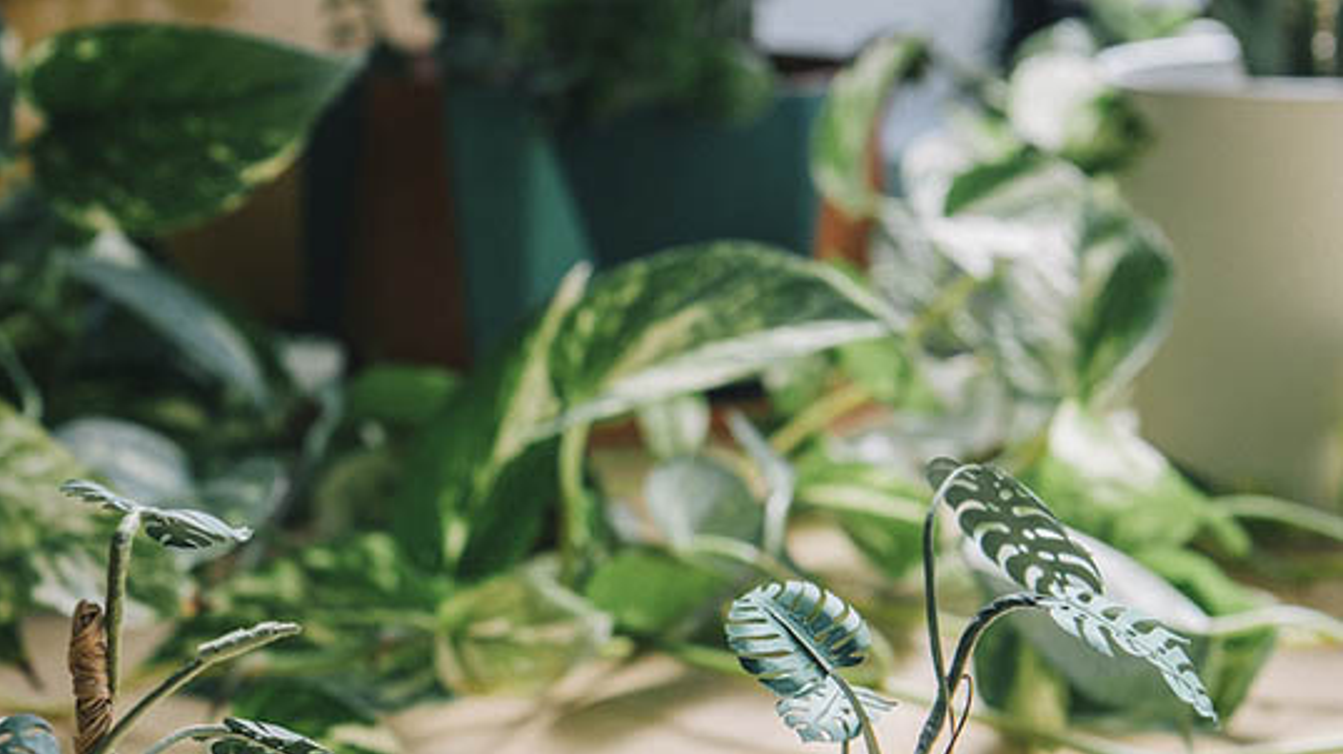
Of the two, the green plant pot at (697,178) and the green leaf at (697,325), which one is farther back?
Of the green plant pot at (697,178) and the green leaf at (697,325), the more remote from the camera is the green plant pot.
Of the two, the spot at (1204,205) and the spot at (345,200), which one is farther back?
Of the spot at (1204,205) and the spot at (345,200), the more remote from the camera is the spot at (345,200).
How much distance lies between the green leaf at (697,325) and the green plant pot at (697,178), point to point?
The 3D distance between the green leaf at (697,325) and the green plant pot at (697,178) comes to 27.8 centimetres.
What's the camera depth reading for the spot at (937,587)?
The camera sees the spot at (937,587) at a depth of 97.7 centimetres.
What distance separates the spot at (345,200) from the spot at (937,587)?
From the spot at (345,200) to the spot at (937,587) it is 35.4 centimetres.
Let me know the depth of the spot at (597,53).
The z-distance from the camera to the spot at (597,53) is 112.2 centimetres.
